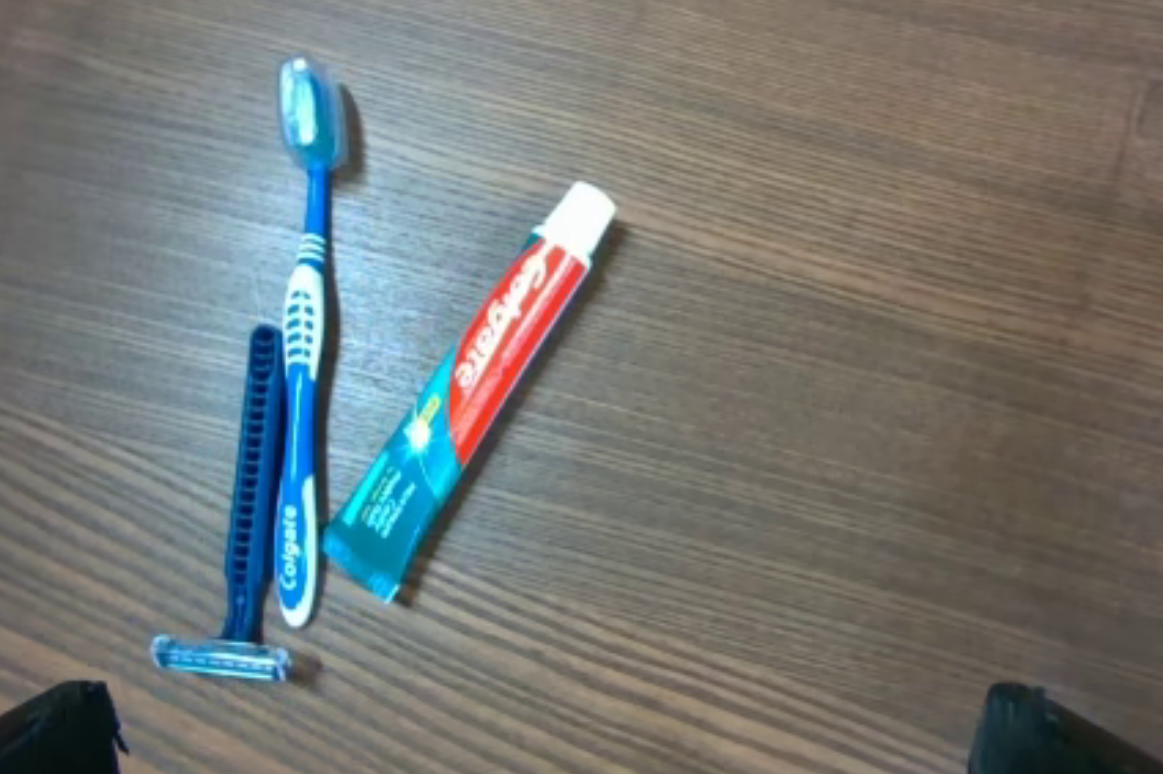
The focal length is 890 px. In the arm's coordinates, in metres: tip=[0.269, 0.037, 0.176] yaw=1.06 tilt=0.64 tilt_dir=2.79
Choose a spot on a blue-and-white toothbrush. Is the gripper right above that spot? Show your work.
Blue-and-white toothbrush: pixel (314, 124)
Spot straight below the gripper: (613, 620)
Offset right in the image ≈ -0.099 m
Offset up in the image ≈ 0.160 m
Image right, in the arm's axes = (cos(yaw), sin(yaw)) = (cos(1.06), sin(1.06)) = (0.489, 0.872)
Image up, in the arm's axes = (-sin(yaw), cos(yaw)) = (-0.872, 0.489)
Move = offset right · image right + offset up · image up = -0.099 · (0.489, 0.872) + 0.160 · (-0.872, 0.489) = (-0.188, -0.008) m
New position = tip + move = (0.269, 0.037) + (-0.188, -0.008) = (0.081, 0.029) m
Distance to move = √((-0.188)² + (-0.008)²) = 0.188 m
Lined up (within 0.02 m)? 0.188 ≥ 0.02, so no
